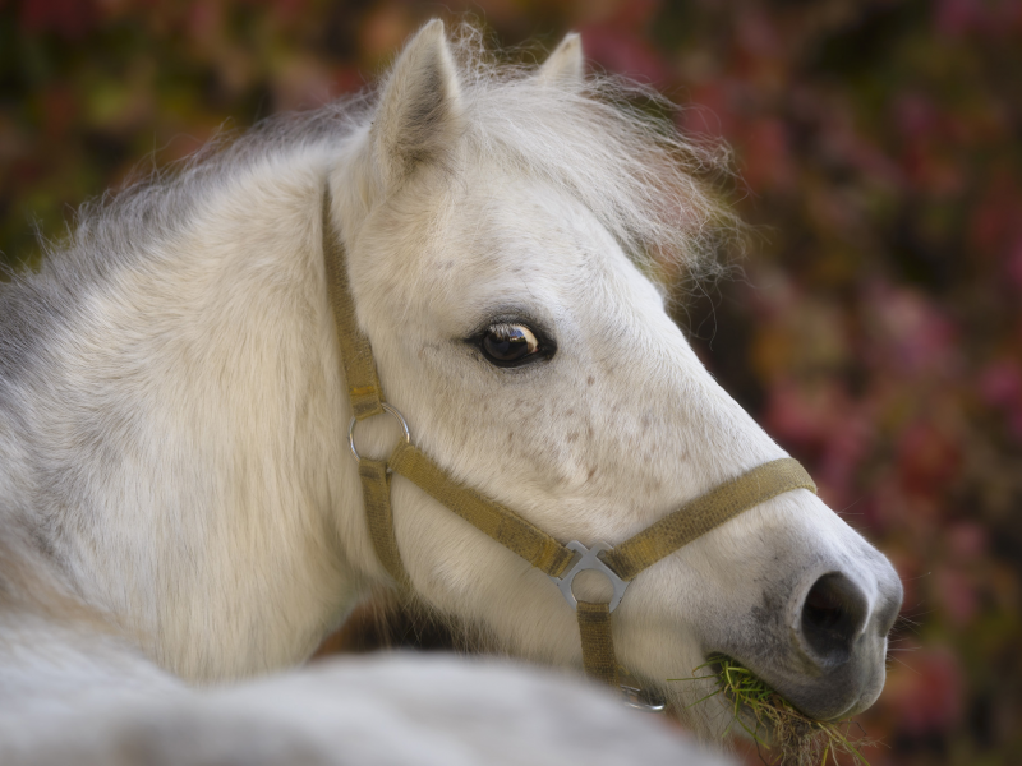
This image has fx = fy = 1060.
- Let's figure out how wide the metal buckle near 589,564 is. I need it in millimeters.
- Probably around 47mm.
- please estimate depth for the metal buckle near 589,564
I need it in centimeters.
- Close to 68.2cm.
